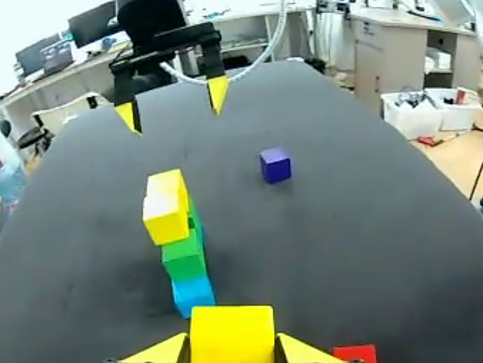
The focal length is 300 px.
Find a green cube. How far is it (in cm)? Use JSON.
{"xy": [183, 256], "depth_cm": 23.5}
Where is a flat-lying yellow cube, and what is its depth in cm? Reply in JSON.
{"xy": [232, 337], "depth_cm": 10.5}
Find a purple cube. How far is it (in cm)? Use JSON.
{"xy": [276, 160], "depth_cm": 35.4}
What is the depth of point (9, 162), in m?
1.641
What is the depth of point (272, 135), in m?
0.459
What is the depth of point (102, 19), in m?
2.178
